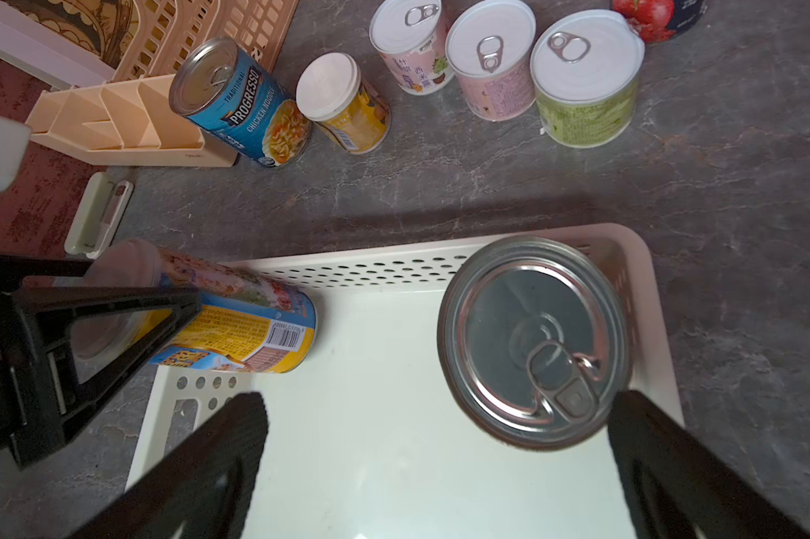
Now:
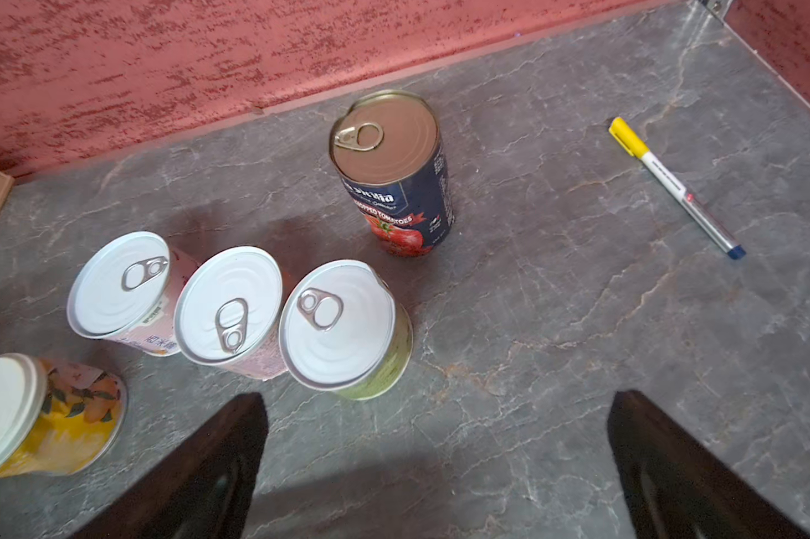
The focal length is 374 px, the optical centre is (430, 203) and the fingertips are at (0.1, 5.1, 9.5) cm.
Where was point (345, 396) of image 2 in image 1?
[562, 142]
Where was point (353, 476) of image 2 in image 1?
[560, 197]
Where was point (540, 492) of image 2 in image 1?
[743, 245]
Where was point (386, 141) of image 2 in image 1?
out of view
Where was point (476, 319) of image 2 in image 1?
[709, 103]
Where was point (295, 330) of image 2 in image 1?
[543, 60]
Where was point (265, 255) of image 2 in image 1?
[521, 7]
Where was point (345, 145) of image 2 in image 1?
out of view
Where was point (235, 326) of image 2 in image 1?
[492, 54]
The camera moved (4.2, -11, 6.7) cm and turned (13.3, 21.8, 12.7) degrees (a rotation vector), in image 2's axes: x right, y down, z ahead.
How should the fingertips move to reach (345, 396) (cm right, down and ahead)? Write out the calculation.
Same point in image 1: (562, 142)
Lens distortion: small, but non-square pixels can throw off triangulation
Estimated depth: about 25.0 cm
Right of the camera: about -5.7 cm
Down from the camera: about 12.1 cm
Offset = (right, down, depth) - fingertips = (-5.7, 12.1, 25.0) - (0.1, 5.1, 9.5) = (-5.8, 7.0, 15.5) cm
Between the fingers? no
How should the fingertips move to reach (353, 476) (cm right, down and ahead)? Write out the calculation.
Same point in image 1: (560, 197)
Lens distortion: small, but non-square pixels can throw off triangulation
Estimated depth: about 24.5 cm
Right of the camera: about -5.1 cm
Down from the camera: about 16.8 cm
Offset = (right, down, depth) - fingertips = (-5.1, 16.8, 24.5) - (0.1, 5.1, 9.5) = (-5.2, 11.7, 15.0) cm
Between the fingers? no
